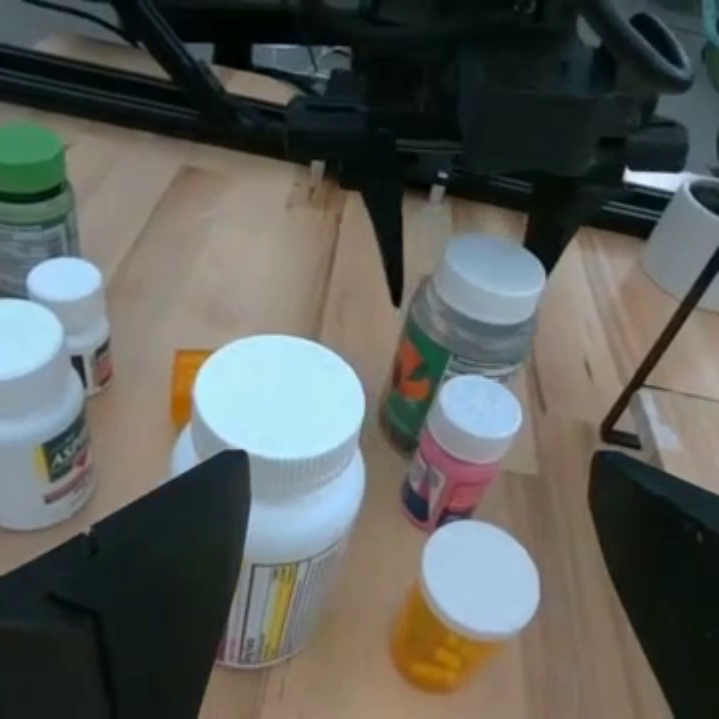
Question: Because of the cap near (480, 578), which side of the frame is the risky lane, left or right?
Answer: Right

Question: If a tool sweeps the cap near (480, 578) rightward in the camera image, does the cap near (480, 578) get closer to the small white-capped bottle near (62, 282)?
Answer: No

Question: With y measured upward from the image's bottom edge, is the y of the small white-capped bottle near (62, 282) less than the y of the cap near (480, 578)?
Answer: No

